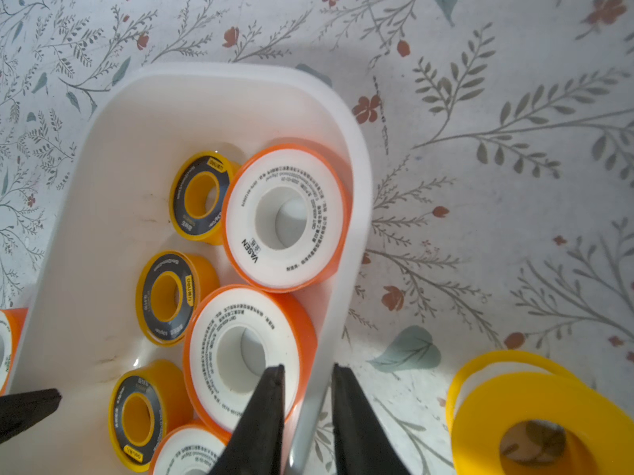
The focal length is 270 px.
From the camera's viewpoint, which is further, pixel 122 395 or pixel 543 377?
pixel 122 395

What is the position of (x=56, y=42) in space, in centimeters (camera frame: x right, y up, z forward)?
(-30.9, 21.5, 29.7)

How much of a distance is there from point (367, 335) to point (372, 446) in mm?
81

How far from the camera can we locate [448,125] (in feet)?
0.460

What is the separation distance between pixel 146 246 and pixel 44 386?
0.290 ft

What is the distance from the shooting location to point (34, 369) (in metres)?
0.141

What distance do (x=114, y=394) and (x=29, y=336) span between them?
0.062 meters

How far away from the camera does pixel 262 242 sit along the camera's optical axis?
141 mm

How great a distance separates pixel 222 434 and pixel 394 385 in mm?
90

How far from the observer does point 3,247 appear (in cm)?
28.8

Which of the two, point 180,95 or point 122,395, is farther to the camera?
point 122,395

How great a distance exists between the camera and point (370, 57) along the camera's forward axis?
15.9cm

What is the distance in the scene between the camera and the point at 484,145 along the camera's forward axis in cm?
13.4

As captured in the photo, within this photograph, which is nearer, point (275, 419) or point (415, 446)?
point (275, 419)

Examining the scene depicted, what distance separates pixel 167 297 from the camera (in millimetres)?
173

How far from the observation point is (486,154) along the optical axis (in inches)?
5.24

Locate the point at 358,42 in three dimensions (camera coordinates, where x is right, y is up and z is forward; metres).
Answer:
(0.025, 0.112, 0.163)

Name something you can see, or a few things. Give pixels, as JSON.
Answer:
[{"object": "white storage box", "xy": [358, 171]}]
